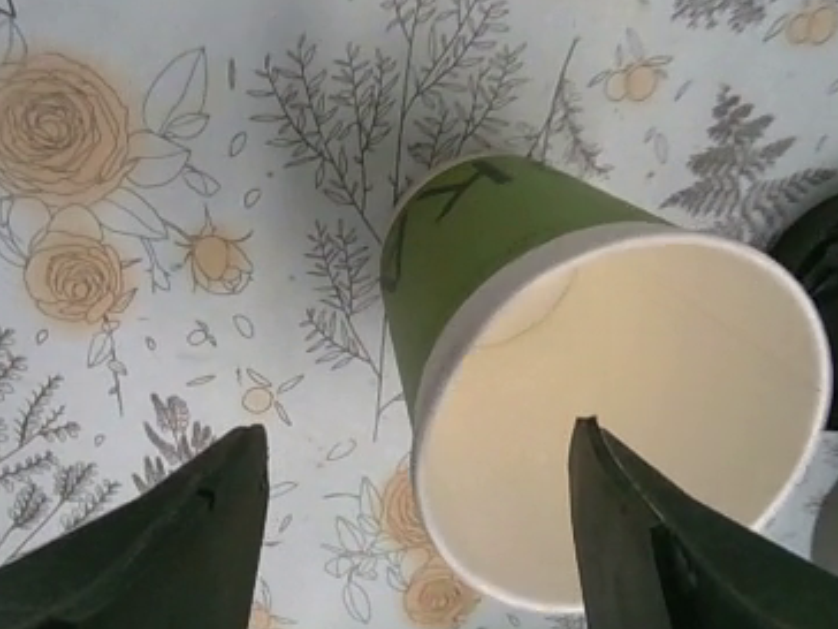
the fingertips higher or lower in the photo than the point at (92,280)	lower
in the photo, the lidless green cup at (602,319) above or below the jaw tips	above
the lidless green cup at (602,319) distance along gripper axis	7cm
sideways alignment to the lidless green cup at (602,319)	5cm to the right
